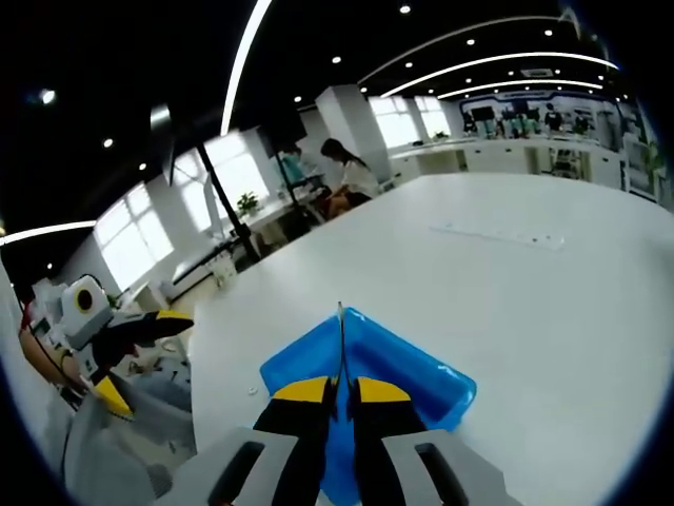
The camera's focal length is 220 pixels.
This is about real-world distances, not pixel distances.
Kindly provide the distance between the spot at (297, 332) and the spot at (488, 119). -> It's about 573.0 cm.
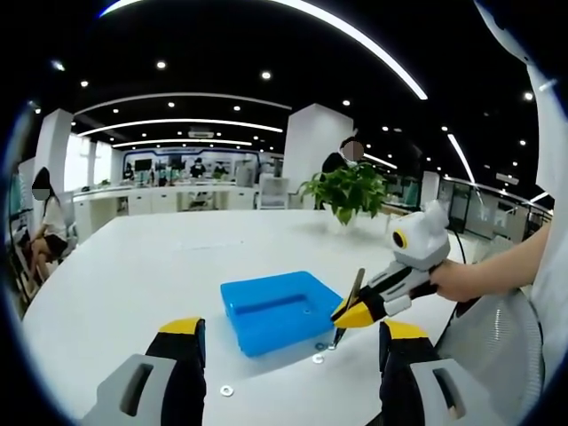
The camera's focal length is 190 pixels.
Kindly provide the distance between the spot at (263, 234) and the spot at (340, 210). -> It's about 33.4 cm.
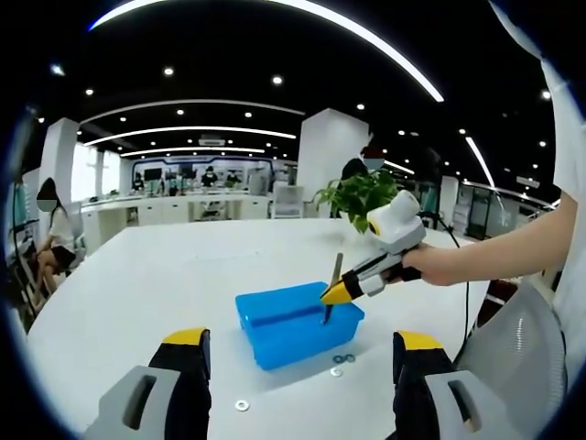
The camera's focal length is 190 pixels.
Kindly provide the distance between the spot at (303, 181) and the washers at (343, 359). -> It's about 376.2 cm.
